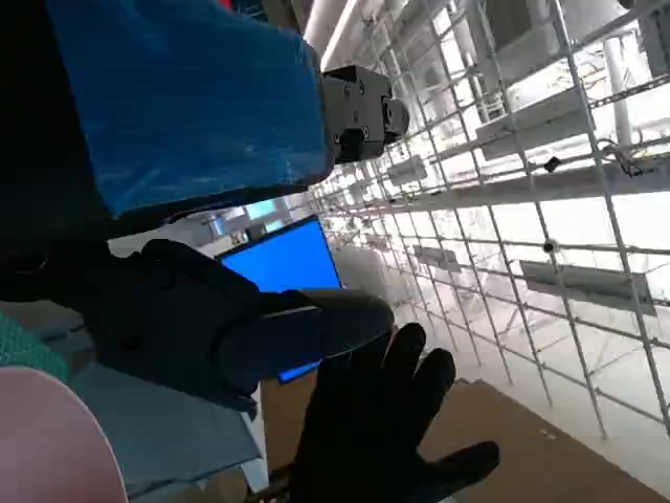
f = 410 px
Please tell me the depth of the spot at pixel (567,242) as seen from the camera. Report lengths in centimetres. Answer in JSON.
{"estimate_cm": 281}

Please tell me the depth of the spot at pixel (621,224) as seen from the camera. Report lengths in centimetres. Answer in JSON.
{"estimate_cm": 238}

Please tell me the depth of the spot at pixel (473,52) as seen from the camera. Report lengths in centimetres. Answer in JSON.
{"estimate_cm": 312}

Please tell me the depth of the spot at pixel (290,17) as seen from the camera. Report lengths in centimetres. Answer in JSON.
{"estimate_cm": 562}

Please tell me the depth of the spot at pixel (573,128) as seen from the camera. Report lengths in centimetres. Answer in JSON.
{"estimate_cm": 244}

